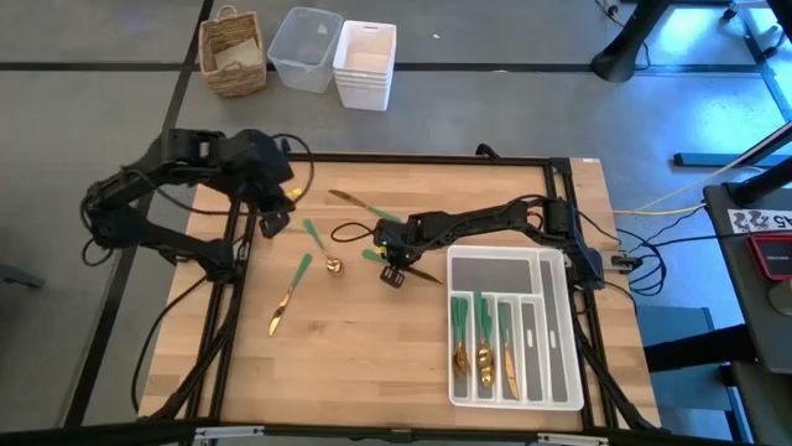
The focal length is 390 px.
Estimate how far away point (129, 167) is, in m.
0.605
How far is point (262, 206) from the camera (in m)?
0.702
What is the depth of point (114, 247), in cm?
70.8
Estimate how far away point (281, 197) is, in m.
0.724
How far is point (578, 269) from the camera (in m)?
0.900
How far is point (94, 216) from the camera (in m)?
0.638
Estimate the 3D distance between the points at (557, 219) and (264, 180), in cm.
53.1
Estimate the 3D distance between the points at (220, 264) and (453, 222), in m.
0.537
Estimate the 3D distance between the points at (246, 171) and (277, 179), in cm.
7.5
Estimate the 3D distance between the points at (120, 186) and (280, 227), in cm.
24.3
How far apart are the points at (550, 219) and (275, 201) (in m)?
0.505
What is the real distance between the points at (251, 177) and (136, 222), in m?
0.263
